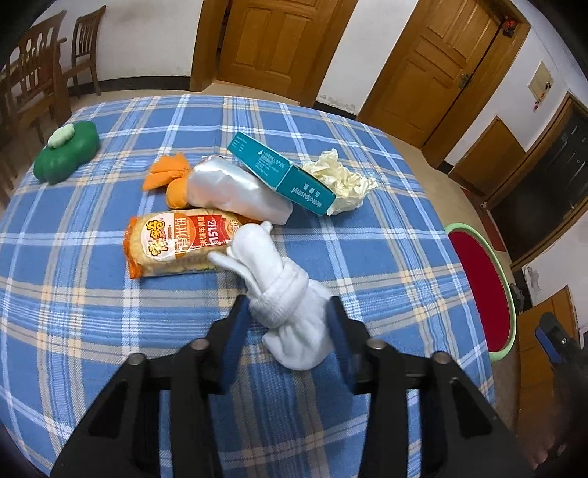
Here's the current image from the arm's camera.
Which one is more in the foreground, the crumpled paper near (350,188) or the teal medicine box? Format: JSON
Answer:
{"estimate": "teal medicine box"}
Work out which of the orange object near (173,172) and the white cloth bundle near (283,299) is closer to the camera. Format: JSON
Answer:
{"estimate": "white cloth bundle"}
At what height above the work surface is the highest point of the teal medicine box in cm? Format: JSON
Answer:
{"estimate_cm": 6.4}
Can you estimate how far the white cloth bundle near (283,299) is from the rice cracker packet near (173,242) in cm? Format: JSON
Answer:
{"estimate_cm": 7.6}
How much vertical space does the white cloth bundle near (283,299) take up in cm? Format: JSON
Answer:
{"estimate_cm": 4.6}
